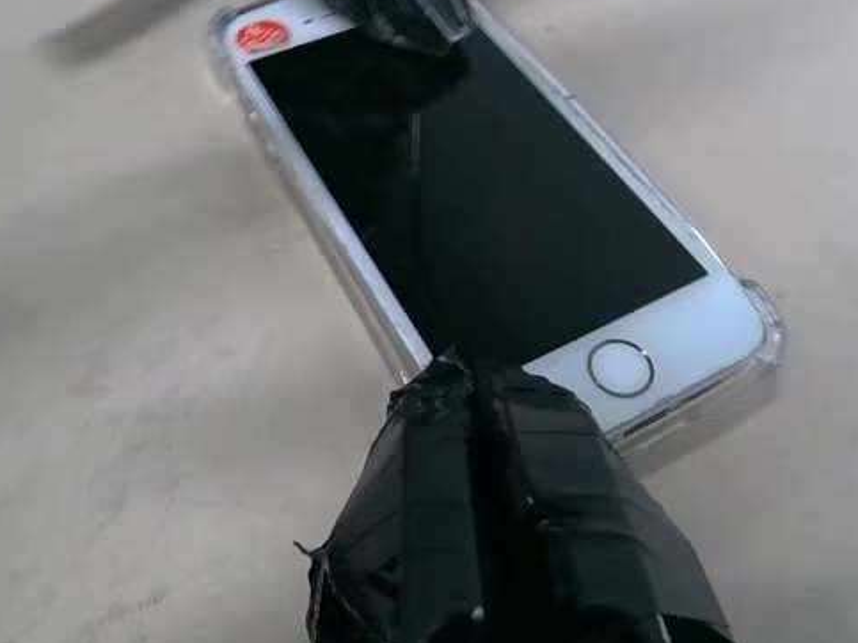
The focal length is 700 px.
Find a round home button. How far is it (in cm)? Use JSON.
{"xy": [622, 368], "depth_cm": 11.1}
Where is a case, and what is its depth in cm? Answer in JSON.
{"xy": [700, 412], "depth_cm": 11.1}
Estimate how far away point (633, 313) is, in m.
0.12
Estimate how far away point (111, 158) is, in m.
0.14
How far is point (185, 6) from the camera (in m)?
0.16
